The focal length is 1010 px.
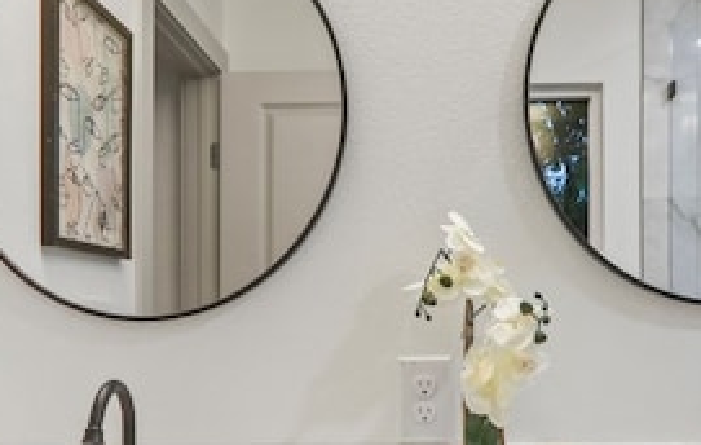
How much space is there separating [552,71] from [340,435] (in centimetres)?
65

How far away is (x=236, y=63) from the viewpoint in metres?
1.58

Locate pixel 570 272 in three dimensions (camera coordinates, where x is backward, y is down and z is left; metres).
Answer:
(-1.55, 0.08, -0.34)

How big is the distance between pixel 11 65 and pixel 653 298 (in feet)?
3.49

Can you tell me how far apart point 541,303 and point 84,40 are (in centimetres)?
82

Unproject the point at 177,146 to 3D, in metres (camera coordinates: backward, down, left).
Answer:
(-1.58, -0.12, 0.27)

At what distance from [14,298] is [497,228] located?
77 cm

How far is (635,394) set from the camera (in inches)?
60.8

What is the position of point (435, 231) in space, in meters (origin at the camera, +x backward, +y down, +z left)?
(-1.57, 0.01, -0.13)

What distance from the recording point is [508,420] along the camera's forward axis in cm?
152

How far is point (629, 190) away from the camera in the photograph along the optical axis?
1.54 m

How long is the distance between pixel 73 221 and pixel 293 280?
0.35 metres

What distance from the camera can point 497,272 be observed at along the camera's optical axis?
142 cm

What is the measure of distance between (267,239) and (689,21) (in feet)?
2.41

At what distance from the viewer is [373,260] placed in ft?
5.16

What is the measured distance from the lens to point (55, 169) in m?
1.58

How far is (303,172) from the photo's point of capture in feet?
5.12

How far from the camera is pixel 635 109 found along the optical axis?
154 centimetres
